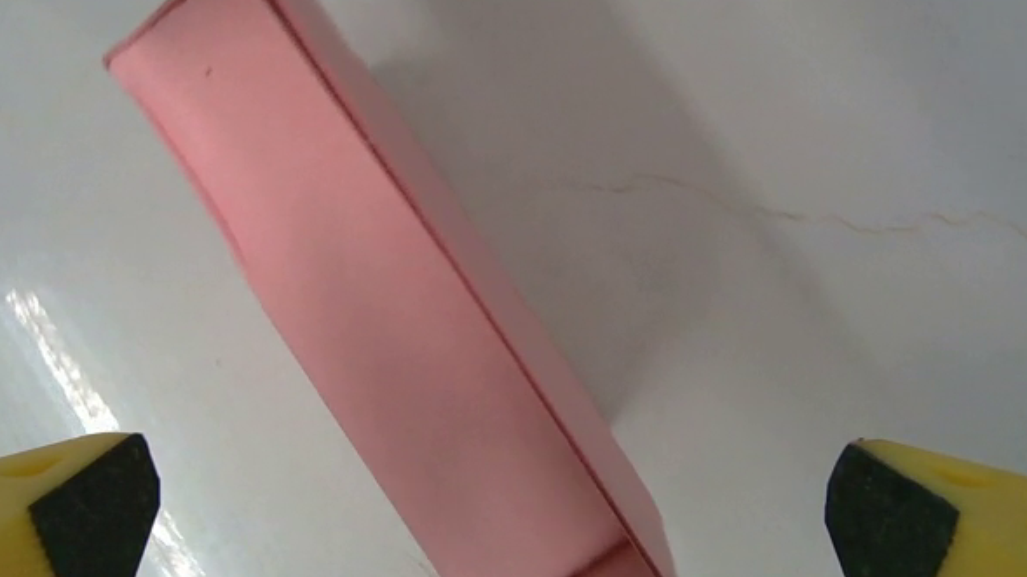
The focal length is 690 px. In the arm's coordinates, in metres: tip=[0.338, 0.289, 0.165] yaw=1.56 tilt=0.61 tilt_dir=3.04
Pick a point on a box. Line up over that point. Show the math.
Box: at (379, 312)
Spot straight below the gripper: (476, 424)
Offset right in the picture ~ -0.019 m
Offset up in the picture ~ 0.022 m
Picture right, in the arm's axes = (cos(yaw), sin(yaw)) = (cos(1.56), sin(1.56)) = (0.011, 1.000)
Picture up, in the arm's axes = (-sin(yaw), cos(yaw)) = (-1.000, 0.011)
Move = offset right * picture right + offset up * picture up = -0.019 * (0.011, 1.000) + 0.022 * (-1.000, 0.011) = (-0.022, -0.019) m
New position = tip + move = (0.338, 0.289) + (-0.022, -0.019) = (0.316, 0.270) m
Length of the move = sqrt((-0.022)**2 + (-0.019)**2) = 0.029 m
Lined up to begin with (within 0.02 m)? 0.029 >= 0.02, so no
